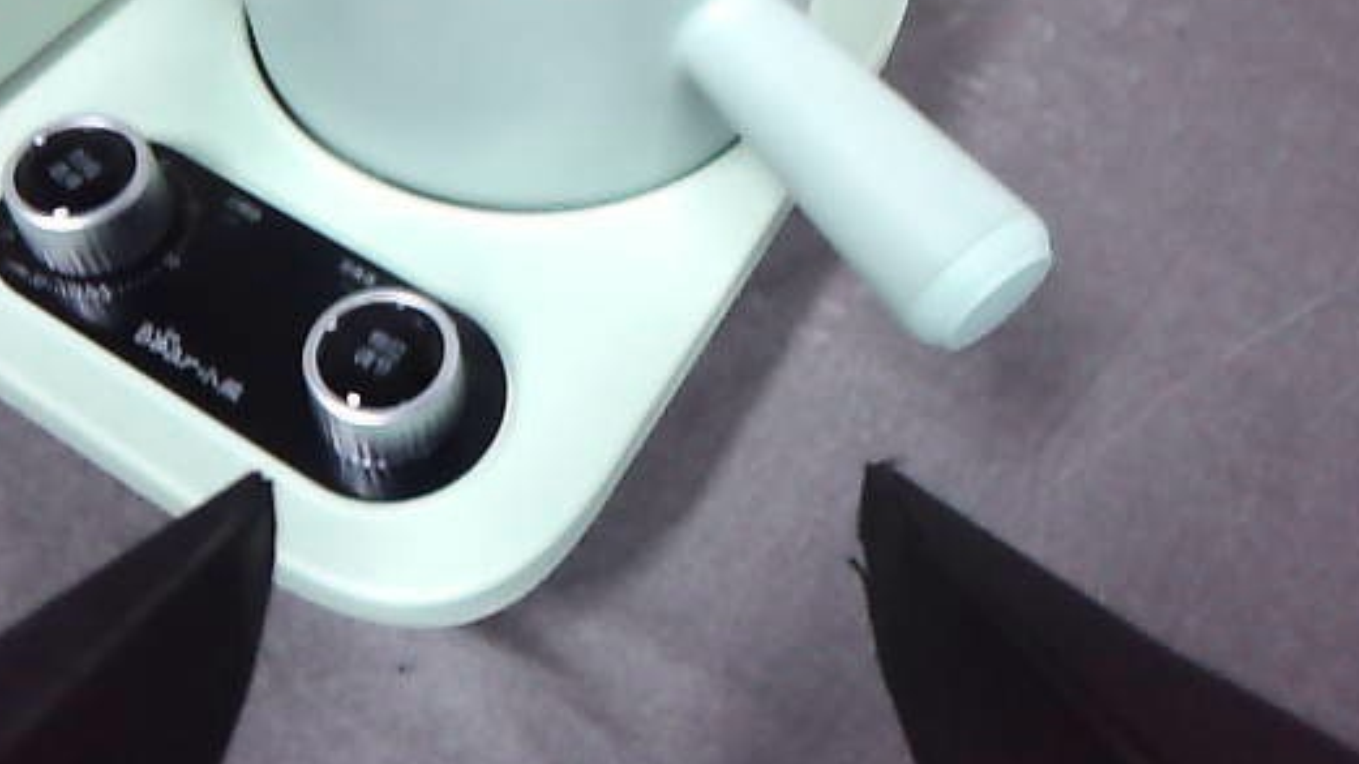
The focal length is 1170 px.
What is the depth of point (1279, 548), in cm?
30.7
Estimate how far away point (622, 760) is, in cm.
27.2
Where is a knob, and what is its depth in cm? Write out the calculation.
Location: (87, 196)
Edges: (51, 123), (123, 268)
Apparent size = sqrt((123 - 51)**2 + (268 - 123)**2) = 162 px
Physical size ~ 3.8 cm
Distance from the camera = focal length * physical size / apparent size = 1170 * 3.8 / 162 = 27.4 cm
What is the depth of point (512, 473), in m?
0.25
